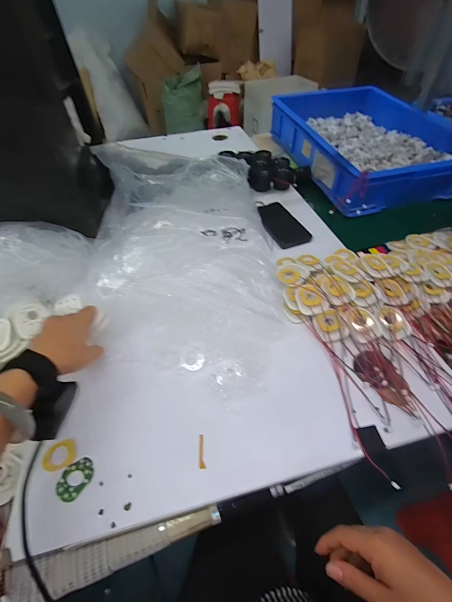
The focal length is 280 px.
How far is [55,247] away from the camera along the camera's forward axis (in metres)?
0.510

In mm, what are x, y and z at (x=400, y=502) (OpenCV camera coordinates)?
(490, 566, 794)

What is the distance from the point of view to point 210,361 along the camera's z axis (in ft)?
1.407

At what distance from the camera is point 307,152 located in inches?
34.39

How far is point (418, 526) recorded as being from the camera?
0.767 m

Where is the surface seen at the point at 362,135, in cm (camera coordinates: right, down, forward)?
(49.3, -59.7, 102.2)

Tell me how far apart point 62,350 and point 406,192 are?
2.908 ft

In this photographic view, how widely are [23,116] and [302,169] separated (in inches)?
27.97

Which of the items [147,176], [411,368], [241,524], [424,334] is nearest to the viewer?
[411,368]

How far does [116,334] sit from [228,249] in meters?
0.236

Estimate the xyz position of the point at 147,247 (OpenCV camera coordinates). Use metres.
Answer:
(-0.138, -0.095, 0.498)

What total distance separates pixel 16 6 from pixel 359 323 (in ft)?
2.325

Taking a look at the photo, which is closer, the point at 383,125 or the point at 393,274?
the point at 393,274

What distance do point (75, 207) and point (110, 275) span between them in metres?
0.155

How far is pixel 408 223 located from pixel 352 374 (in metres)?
0.536

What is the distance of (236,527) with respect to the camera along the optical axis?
20.51 inches

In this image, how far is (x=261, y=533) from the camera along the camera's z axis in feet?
1.704

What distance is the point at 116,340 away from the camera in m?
0.441

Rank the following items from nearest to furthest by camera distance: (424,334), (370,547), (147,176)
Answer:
(370,547) < (424,334) < (147,176)

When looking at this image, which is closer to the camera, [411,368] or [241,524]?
[411,368]

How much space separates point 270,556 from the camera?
19.70 inches

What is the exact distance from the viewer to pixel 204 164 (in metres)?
0.728
